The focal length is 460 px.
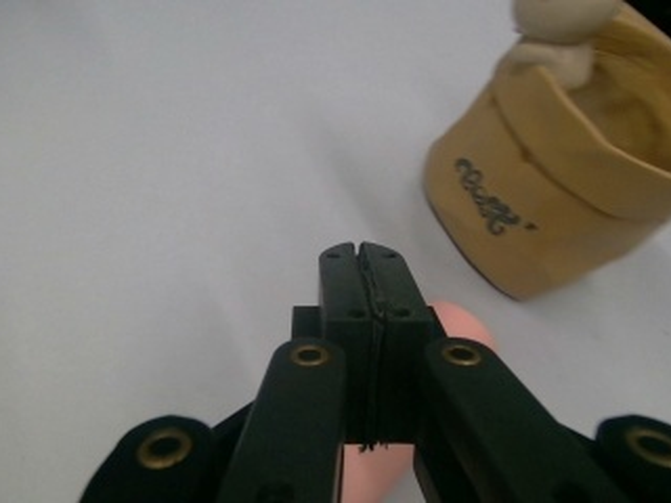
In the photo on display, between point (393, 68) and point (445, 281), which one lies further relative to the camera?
point (393, 68)

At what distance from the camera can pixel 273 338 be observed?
15.7 cm

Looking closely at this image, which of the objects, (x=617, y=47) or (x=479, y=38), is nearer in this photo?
(x=617, y=47)

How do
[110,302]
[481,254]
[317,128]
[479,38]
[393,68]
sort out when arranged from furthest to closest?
[479,38] → [393,68] → [317,128] → [481,254] → [110,302]

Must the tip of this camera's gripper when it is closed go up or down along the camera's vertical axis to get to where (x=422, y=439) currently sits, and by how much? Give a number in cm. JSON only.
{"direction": "down", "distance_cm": 2.5}

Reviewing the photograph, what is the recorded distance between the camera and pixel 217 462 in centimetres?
5.6

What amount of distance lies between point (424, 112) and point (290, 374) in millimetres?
199

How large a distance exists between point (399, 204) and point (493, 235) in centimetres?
4.7

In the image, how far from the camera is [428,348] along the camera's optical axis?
0.240 feet

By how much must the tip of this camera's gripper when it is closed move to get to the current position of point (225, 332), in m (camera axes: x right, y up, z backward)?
(-0.042, -0.021, -0.042)

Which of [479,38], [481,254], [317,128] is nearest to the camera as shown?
[481,254]

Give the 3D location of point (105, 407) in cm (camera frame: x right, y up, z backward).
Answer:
(-7.0, -4.7, -13.5)

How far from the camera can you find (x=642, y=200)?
0.425 ft

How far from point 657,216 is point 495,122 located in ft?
0.180

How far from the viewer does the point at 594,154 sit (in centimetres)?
12.6

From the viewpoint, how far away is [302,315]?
89mm

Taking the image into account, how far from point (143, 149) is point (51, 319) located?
0.079 m

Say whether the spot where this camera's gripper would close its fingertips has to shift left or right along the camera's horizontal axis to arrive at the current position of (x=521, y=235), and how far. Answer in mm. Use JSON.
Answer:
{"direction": "right", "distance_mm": 59}

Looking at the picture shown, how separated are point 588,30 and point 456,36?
0.556 ft

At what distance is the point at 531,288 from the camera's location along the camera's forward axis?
174 mm

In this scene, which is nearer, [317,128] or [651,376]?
[651,376]

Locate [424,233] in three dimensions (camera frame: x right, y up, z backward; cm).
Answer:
(3.7, 0.7, -19.4)

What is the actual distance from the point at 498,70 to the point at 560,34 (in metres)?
0.025

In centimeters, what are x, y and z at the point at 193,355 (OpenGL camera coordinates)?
(-4.7, -3.4, -14.8)

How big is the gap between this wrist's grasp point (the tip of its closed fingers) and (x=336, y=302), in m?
0.031

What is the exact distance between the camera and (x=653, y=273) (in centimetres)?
20.7

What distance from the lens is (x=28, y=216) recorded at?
163mm
